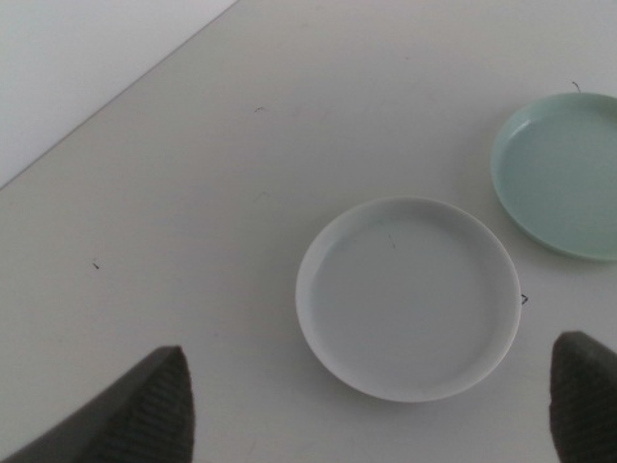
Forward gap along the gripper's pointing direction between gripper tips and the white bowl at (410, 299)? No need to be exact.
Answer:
14 inches
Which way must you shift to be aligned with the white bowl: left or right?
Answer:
right
